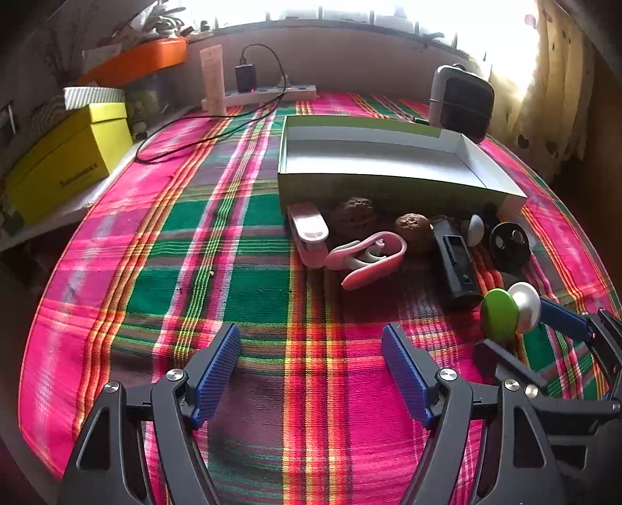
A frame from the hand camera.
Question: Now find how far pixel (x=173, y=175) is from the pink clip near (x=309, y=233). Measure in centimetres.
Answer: 19.9 cm.

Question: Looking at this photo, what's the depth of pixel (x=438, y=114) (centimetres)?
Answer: 29.8 cm.

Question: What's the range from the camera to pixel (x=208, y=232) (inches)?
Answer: 6.7 in.

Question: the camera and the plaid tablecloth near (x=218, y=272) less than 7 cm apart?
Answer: Nope.

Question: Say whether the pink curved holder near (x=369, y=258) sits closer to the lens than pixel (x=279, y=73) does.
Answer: Yep.

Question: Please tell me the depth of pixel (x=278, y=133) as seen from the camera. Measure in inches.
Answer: 11.2 in.

